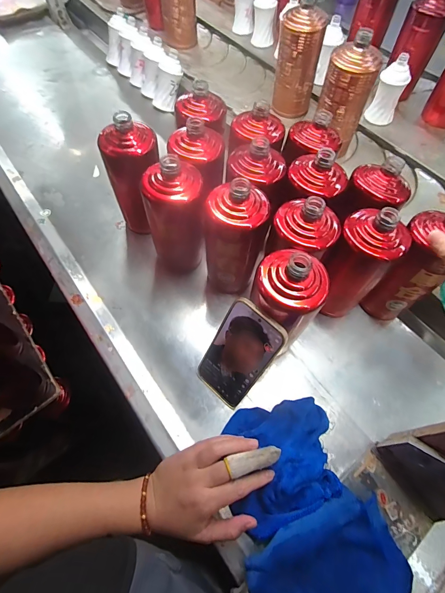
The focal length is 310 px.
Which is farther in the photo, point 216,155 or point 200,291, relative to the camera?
point 200,291

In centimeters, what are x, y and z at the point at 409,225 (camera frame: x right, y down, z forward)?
(24.2, -9.2, 40.4)

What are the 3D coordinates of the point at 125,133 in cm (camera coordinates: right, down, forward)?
(-13.8, -23.3, 44.6)

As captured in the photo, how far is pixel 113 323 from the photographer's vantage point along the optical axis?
1.635 feet

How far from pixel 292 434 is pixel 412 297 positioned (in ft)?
0.843

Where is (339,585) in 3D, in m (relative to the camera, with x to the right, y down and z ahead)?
(0.119, 0.294, 0.318)

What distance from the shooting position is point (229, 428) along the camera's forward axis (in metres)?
0.415

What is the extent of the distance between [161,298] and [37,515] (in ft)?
1.021

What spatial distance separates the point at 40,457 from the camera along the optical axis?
0.719m

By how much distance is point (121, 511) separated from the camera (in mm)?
362

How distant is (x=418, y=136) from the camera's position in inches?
26.17

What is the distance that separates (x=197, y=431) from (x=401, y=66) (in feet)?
2.428

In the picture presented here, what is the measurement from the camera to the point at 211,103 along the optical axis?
0.501 m

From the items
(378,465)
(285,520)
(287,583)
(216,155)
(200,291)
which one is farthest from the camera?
(200,291)

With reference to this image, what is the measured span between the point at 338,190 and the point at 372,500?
39.0 cm

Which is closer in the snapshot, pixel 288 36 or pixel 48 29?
pixel 288 36

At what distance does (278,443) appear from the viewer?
378 mm

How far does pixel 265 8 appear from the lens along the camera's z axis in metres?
0.754

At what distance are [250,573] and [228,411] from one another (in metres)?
0.171

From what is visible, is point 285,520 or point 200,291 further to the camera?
point 200,291

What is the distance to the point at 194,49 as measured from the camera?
2.830ft

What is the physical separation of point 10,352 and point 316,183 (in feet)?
2.100

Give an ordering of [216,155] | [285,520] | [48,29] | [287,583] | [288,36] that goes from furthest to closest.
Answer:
[48,29], [288,36], [216,155], [285,520], [287,583]
